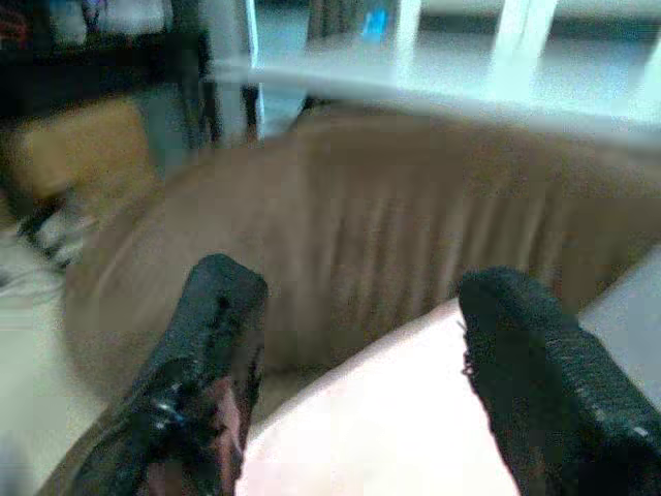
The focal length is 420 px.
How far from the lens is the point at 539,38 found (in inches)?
40.94

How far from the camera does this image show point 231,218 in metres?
0.516

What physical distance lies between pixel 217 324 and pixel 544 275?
441 millimetres

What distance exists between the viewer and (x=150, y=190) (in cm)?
52.4

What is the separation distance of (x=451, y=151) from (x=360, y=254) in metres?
0.162

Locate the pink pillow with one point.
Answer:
[403,414]

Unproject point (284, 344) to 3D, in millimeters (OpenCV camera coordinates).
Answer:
(-63, 135, 569)

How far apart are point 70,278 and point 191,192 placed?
0.170 metres

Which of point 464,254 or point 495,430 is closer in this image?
point 495,430

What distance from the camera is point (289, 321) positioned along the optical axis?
556 millimetres

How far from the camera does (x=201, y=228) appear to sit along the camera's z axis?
506mm

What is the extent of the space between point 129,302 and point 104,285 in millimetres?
33

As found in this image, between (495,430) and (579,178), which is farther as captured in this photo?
(579,178)

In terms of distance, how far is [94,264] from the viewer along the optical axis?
48.1 cm

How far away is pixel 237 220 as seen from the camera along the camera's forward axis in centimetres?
51.8

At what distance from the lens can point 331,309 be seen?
1.785 feet

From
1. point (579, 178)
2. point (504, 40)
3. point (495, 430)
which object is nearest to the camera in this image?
point (495, 430)

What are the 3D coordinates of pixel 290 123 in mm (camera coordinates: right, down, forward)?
(-55, -167, 581)
